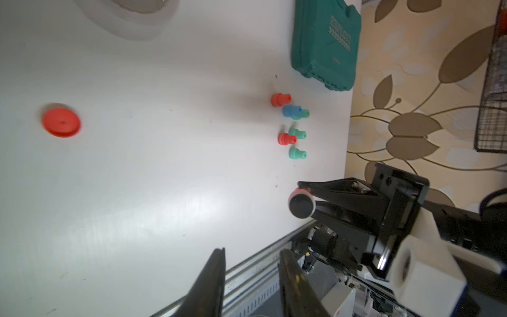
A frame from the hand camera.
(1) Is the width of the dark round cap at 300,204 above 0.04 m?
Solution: no
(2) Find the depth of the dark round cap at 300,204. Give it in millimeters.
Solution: 181 mm
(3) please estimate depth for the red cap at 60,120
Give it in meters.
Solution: 0.173 m
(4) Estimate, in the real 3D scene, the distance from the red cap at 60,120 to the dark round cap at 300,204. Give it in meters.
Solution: 0.250 m
